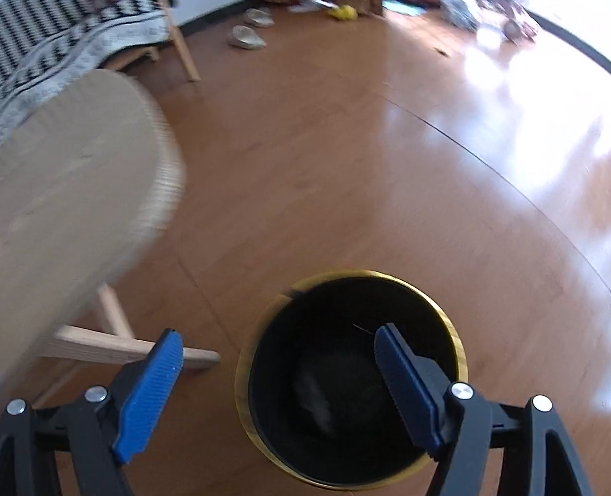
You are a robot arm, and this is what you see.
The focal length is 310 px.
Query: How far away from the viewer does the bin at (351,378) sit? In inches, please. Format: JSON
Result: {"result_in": 19.2}
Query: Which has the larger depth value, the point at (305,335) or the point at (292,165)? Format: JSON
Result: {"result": "point at (292,165)"}
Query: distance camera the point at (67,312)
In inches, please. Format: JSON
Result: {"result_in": 6.3}
